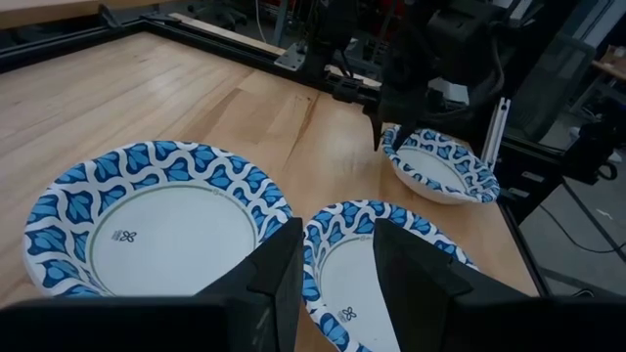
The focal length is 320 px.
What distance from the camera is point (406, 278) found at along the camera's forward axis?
0.079 m

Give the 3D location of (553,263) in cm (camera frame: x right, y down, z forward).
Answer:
(130.2, 46.0, 171.3)

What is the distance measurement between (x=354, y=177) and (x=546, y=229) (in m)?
2.076

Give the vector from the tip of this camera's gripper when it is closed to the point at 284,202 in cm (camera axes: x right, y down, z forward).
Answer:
(-3.8, 0.2, 17.6)

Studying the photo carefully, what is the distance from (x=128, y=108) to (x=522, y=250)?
568mm

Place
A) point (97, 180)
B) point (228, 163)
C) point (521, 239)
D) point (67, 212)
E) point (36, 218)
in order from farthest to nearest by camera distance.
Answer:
1. point (521, 239)
2. point (228, 163)
3. point (97, 180)
4. point (67, 212)
5. point (36, 218)

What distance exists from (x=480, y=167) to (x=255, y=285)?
50.7cm

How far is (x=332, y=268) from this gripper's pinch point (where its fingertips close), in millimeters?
211

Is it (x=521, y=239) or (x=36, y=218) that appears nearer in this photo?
(x=36, y=218)

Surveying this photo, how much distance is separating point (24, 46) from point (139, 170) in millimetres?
345

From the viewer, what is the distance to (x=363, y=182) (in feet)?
1.453

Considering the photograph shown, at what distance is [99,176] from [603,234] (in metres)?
2.804

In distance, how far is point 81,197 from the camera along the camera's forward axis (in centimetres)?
24.7

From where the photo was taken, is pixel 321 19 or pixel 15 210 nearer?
pixel 15 210

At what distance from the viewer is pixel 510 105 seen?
59.2 cm

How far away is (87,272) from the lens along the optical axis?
22.8cm

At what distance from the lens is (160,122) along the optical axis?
1.393ft

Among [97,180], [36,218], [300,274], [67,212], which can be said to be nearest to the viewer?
[300,274]

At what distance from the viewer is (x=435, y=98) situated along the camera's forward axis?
17.24 inches

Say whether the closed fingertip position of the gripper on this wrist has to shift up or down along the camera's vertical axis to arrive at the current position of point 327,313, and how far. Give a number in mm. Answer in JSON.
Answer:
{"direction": "down", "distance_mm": 78}

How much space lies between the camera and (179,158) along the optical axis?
0.309m

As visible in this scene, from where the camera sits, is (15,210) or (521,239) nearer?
(15,210)

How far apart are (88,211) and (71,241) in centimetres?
3.2

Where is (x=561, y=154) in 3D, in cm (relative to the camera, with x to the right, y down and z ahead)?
(51.8, -5.1, 65.7)

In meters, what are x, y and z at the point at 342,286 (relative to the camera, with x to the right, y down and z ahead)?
(0.026, 0.101, 0.298)

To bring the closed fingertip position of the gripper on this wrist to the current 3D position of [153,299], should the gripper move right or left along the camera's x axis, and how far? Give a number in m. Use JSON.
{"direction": "left", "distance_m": 0.029}

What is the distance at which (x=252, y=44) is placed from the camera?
75.4cm
